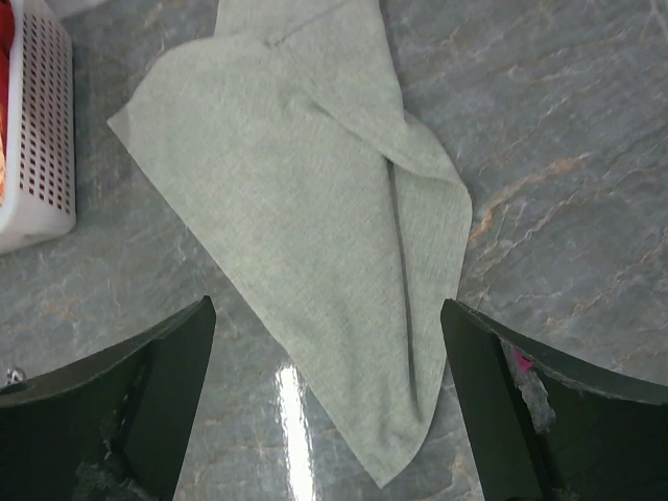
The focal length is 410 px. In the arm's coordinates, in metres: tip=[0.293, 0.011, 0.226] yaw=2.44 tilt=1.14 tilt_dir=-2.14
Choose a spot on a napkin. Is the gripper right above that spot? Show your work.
Napkin: pixel (313, 209)
Where the gripper would land: (396, 336)
Gap right in the image: about -0.073 m
Gap up in the image: about 0.119 m
Image right, in the arm's axes = (cos(yaw), sin(yaw)) = (cos(2.44), sin(2.44)) = (-0.764, 0.645)
Image up, in the arm's axes = (-sin(yaw), cos(yaw)) = (-0.645, -0.764)
Move = gap right * image right + gap up * image up = -0.073 * (-0.764, 0.645) + 0.119 * (-0.645, -0.764) = (-0.021, -0.138) m
New position = tip + move = (0.293, 0.011) + (-0.021, -0.138) = (0.272, -0.127) m
Length of the move = sqrt((-0.021)^2 + (-0.138)^2) = 0.140 m
Lined up (within 0.02 m)? 0.140 >= 0.02, so no
